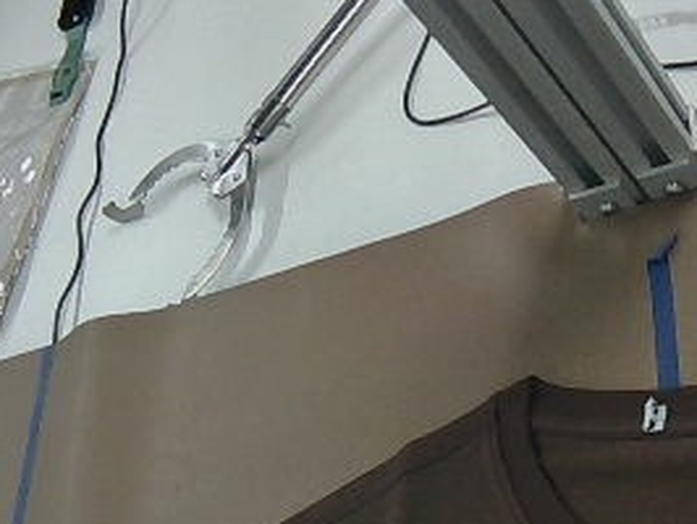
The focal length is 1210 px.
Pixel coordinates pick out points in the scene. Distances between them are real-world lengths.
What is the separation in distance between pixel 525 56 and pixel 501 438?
0.579ft

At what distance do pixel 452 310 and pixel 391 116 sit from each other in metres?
0.282

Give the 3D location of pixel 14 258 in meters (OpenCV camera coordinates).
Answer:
(-0.274, -0.003, 1.025)

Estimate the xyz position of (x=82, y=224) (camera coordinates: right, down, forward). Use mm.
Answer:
(-213, -30, 1000)

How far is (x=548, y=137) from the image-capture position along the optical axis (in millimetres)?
520

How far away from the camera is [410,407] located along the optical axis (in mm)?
586

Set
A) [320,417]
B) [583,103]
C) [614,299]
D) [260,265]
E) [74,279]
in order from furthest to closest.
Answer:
[74,279] > [260,265] > [320,417] > [614,299] > [583,103]

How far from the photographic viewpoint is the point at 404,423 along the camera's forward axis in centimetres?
58.4

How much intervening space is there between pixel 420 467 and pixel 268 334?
13.8cm

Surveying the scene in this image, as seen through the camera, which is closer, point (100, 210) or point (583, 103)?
point (583, 103)

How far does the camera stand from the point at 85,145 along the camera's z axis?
1.051 metres

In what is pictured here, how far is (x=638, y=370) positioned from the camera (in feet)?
1.717

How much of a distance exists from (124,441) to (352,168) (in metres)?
0.262

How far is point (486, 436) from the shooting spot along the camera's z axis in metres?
0.553

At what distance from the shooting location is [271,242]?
2.824 ft

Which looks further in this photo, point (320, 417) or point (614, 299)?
point (320, 417)

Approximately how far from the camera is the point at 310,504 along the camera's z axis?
1.951ft

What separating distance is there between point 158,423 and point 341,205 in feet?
0.737

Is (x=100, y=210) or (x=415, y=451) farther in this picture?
(x=100, y=210)

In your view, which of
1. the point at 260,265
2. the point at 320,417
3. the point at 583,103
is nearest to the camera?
the point at 583,103

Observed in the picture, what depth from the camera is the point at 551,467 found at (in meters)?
0.525

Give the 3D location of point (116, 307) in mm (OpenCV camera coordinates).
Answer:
(-173, 35, 927)

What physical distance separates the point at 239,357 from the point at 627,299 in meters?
0.229
